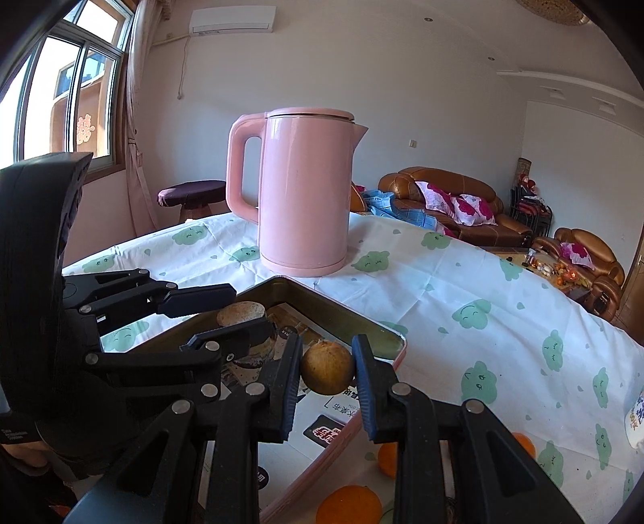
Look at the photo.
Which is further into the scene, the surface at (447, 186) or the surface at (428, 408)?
the surface at (447, 186)

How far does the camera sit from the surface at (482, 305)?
1.0ft

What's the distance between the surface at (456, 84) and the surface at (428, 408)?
11.9ft

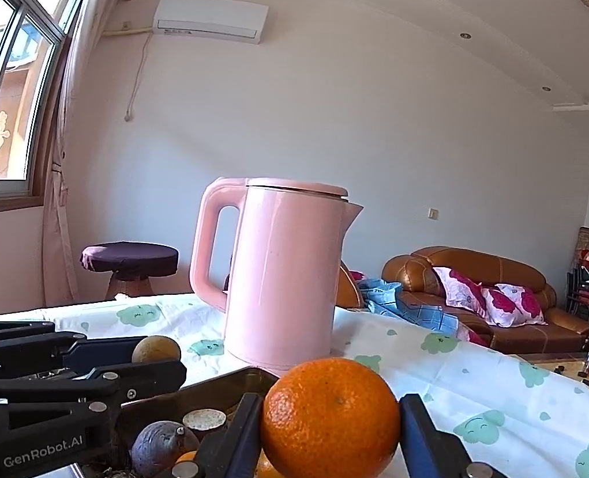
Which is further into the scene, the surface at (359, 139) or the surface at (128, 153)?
the surface at (359, 139)

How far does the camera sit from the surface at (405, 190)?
9.2ft

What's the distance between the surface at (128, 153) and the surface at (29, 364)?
8.0ft

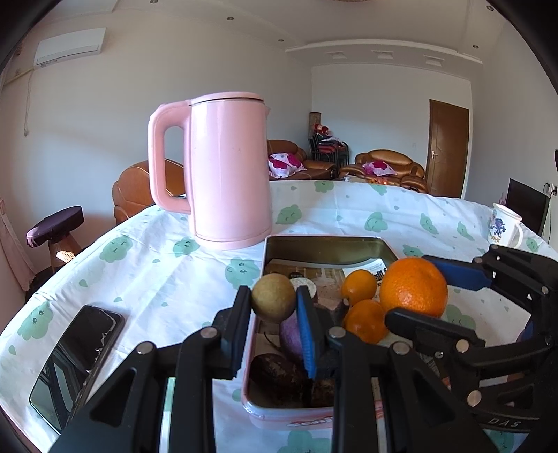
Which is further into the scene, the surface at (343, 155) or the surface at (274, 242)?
the surface at (343, 155)

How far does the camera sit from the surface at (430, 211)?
1.3ft

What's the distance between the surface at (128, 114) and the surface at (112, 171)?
2.0ft

